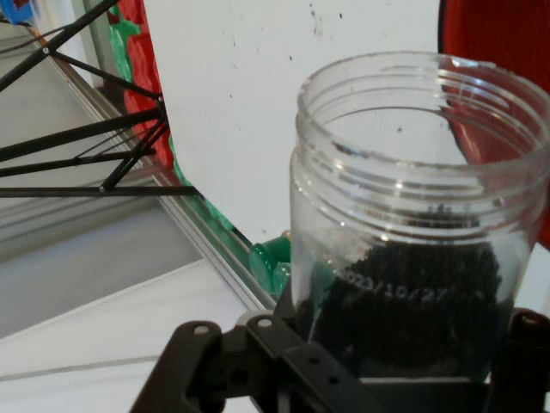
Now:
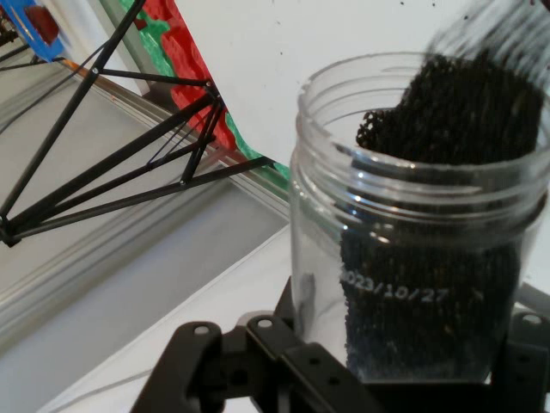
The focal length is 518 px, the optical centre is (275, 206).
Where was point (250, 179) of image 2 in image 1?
[177, 203]
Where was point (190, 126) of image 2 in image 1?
[134, 132]
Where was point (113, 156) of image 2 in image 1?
[37, 141]
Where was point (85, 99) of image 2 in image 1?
[34, 70]
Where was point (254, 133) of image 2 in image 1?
[190, 162]
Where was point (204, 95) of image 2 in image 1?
[154, 108]
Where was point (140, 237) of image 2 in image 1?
[44, 230]
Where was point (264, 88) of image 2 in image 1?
[209, 122]
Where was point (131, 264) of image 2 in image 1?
[24, 256]
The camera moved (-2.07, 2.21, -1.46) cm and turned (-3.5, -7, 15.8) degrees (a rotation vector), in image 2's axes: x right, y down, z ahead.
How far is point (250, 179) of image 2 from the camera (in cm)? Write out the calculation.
Same point in image 1: (177, 203)
Lens distortion: small
With the camera's turn undone = (177, 203) rotated by (3.5, 7, -15.8) degrees = (239, 190)
Disparity in x = 239 - 250 = -11 px
Pixels from centre = 239 - 275 = -36 px
Depth = (focal length * move right - pixels from centre * move ahead) / disparity = (518 * (-2.07) - (-36) * (-1.46)) / (-11) = (-1072.26 - 52.56) / (-11) = -1124.82 / (-11) = 102.3 cm
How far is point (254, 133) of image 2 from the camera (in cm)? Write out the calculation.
Same point in image 1: (190, 162)
Lens distortion: small
With the camera's turn undone = (190, 162) rotated by (3.5, 7, -15.8) degrees = (240, 147)
Disparity in x = 240 - 254 = -14 px
Pixels from centre = 240 - 275 = -35 px
Depth = (focal length * move right - pixels from centre * move ahead) / disparity = (518 * (-2.07) - (-35) * (-1.46)) / (-14) = (-1072.26 - 51.1) / (-14) = -1123.36 / (-14) = 80.2 cm
